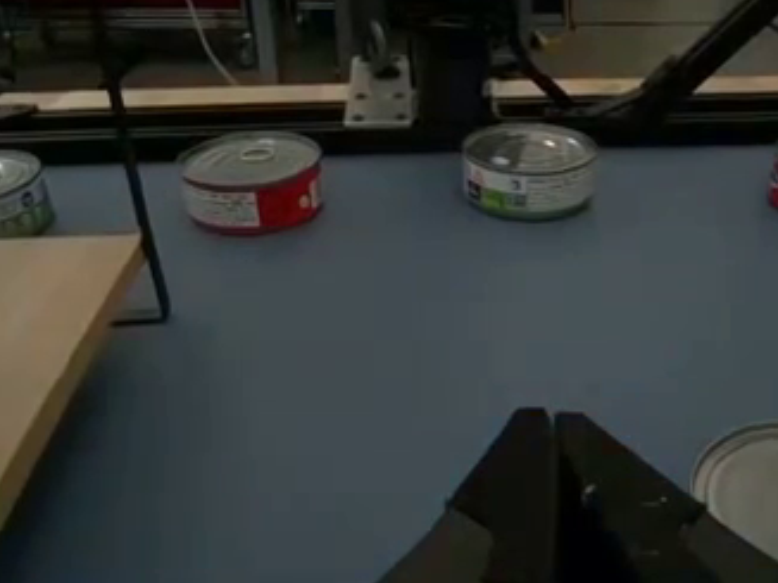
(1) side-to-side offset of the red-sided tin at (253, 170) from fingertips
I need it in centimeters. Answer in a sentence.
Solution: That's 15.1 cm to the left.
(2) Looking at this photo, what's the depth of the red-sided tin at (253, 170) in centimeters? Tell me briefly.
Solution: 44.8 cm from the camera.
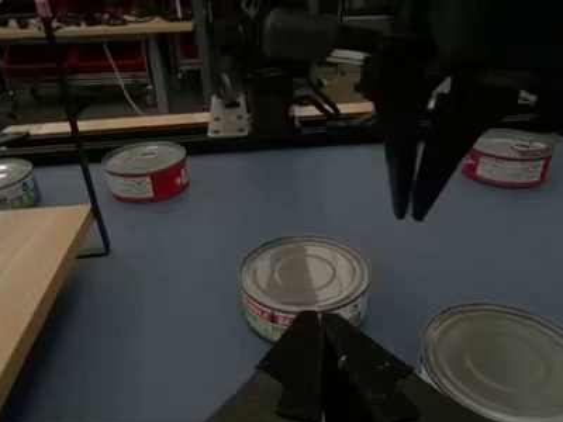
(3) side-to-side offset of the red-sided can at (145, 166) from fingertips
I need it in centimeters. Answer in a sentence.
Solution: That's 14.8 cm to the left.
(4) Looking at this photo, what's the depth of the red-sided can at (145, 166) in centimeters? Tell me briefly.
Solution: 44.8 cm from the camera.
